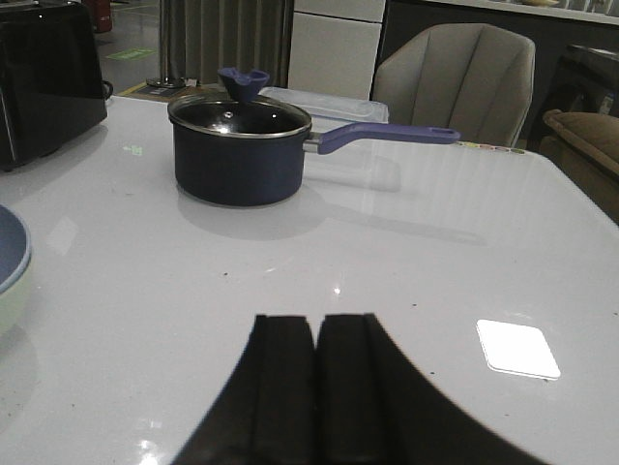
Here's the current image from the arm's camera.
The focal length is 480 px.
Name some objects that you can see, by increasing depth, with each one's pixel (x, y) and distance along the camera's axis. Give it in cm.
1. dark blue saucepan: [228, 151]; 52.0 cm
2. black toaster: [52, 92]; 60.5 cm
3. clear plastic container: [321, 106]; 70.5 cm
4. brown cushion: [596, 136]; 141.3 cm
5. beige chair: [584, 146]; 143.0 cm
6. beige chair: [475, 80]; 149.8 cm

